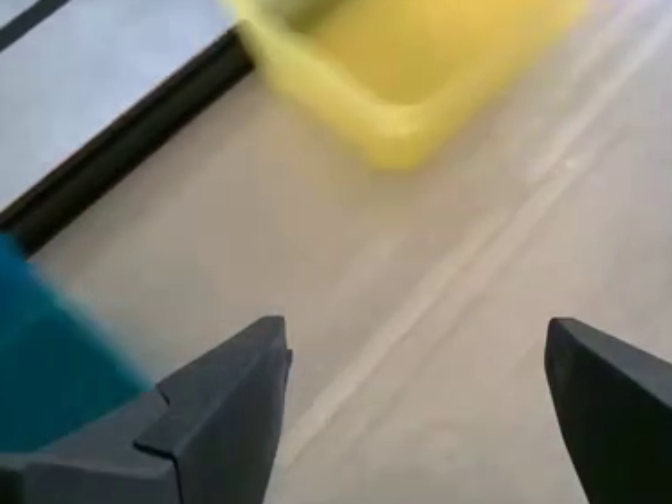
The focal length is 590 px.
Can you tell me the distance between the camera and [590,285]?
266mm

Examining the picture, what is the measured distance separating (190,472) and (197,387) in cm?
1.4

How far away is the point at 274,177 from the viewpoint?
1.000ft

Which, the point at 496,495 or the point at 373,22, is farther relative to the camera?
the point at 373,22

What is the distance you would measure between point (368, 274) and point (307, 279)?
0.097 ft

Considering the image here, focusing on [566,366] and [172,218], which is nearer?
[566,366]

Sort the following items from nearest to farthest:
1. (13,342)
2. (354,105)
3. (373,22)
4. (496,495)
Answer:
(496,495) < (354,105) < (13,342) < (373,22)

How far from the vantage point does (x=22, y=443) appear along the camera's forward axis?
26.3 cm

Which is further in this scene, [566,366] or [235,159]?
[235,159]

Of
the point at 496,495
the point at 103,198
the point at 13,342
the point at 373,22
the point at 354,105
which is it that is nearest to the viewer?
the point at 496,495

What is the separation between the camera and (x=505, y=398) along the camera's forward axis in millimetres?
251

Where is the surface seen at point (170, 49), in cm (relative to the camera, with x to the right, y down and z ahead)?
(-40.8, -50.0, 143.7)

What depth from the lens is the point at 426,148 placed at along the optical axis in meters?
0.288

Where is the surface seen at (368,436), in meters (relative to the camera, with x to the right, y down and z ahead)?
(0.014, 0.079, 0.251)

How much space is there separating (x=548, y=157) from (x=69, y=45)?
58.71 inches

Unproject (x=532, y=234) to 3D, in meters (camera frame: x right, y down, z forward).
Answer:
(0.095, -0.008, 0.279)

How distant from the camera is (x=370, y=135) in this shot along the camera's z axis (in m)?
0.275

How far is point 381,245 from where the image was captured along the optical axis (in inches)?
11.18

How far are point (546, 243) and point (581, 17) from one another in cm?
14.5

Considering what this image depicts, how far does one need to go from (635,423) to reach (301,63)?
22.8 centimetres

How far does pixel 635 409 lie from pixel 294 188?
0.788 ft

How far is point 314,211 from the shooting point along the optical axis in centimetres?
29.5

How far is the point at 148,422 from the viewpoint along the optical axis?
6.8 cm
